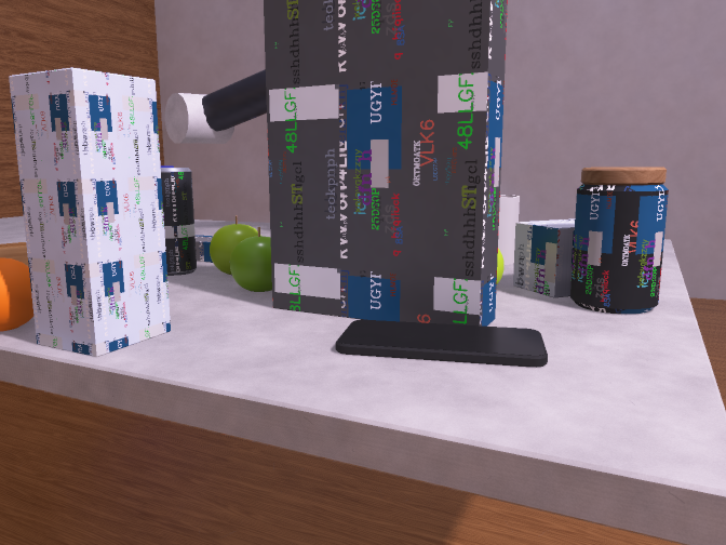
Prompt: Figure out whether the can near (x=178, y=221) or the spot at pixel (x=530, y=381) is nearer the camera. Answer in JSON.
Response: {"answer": "spot at pixel (x=530, y=381)"}

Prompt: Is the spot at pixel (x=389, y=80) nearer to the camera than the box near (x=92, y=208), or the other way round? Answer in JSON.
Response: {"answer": "box near (x=92, y=208)"}

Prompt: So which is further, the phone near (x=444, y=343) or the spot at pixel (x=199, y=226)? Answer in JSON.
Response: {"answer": "spot at pixel (x=199, y=226)"}

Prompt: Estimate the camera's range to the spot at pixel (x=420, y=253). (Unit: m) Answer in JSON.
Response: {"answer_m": 0.505}

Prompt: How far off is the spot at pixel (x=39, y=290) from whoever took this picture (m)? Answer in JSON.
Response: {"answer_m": 0.451}

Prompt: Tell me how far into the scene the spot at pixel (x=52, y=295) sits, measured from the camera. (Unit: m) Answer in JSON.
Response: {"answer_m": 0.445}

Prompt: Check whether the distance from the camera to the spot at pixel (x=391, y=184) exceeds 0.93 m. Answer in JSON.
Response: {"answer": false}

